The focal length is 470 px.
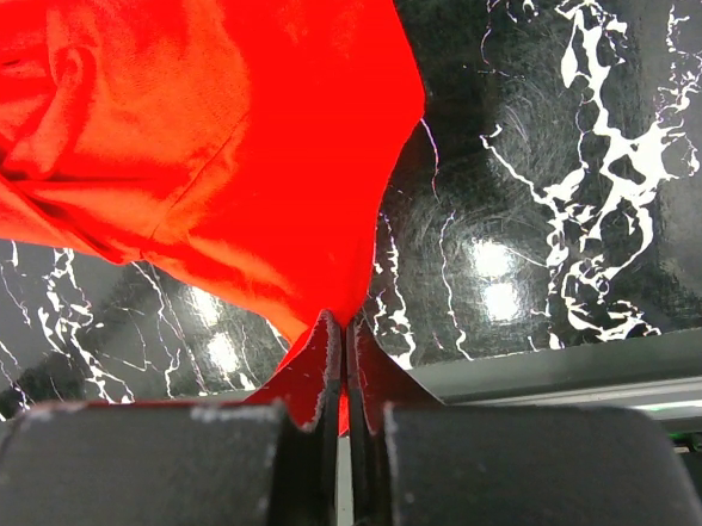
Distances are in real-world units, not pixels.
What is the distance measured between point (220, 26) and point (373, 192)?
0.352 ft

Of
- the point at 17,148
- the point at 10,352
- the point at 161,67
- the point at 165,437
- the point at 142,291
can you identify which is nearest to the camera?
the point at 165,437

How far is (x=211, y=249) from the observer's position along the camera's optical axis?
245 millimetres

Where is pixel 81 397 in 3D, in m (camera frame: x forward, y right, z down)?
(0.343, -0.199, 0.100)

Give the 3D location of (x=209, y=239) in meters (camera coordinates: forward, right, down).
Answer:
(0.245, -0.074, -0.013)

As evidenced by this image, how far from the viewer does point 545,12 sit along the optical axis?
200mm

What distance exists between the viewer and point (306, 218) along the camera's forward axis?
22.8 cm

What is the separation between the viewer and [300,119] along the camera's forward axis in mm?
227

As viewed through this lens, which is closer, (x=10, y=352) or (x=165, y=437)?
(x=165, y=437)

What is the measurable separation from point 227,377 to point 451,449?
0.962ft

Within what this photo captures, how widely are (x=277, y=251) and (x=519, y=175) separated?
0.405 ft

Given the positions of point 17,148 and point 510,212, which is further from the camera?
point 17,148

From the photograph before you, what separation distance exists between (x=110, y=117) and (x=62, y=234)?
0.075 m

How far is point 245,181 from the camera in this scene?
0.788 ft

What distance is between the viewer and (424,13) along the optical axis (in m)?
0.210

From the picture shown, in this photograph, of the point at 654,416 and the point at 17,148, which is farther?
the point at 17,148

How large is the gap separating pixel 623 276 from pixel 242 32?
22.0 centimetres

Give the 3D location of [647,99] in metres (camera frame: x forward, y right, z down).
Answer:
(0.203, 0.130, -0.072)

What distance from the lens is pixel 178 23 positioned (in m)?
0.222

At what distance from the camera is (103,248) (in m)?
0.270

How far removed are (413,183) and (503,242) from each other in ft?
0.181

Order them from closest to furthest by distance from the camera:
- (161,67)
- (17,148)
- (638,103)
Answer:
(638,103) → (161,67) → (17,148)

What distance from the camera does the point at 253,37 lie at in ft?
0.714
